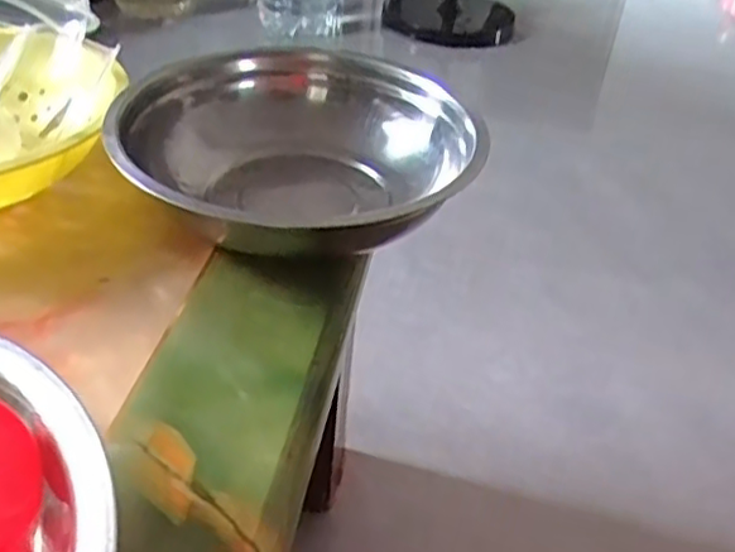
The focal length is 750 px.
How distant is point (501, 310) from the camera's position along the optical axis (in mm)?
1453

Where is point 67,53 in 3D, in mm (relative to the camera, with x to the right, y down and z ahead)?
(-240, -178, 598)

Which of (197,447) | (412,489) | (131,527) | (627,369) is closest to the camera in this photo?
(131,527)

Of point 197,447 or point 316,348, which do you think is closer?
point 197,447

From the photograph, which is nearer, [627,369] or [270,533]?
[270,533]

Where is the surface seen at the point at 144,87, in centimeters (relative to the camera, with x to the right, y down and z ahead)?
(-15.2, -12.8, 50.8)

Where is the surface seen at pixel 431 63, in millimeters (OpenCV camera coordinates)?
(181, -601, 2112)

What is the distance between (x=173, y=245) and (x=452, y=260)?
87.2cm

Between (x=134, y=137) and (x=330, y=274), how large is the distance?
0.161m

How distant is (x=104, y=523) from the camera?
271 mm

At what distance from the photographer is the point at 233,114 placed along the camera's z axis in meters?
0.563

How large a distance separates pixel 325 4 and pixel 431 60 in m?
0.338

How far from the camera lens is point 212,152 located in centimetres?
54.4

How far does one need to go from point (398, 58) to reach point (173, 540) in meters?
1.965

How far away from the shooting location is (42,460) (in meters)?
0.304

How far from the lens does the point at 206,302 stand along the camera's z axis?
18.05 inches

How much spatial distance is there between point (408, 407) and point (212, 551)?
0.694 meters

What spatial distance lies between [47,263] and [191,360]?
0.134m

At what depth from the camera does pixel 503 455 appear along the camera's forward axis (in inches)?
40.63

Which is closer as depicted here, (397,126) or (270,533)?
(270,533)

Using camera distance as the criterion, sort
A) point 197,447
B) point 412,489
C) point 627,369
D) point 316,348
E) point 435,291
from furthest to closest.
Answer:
point 627,369, point 435,291, point 412,489, point 316,348, point 197,447

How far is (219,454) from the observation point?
383mm

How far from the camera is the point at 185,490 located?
364 millimetres
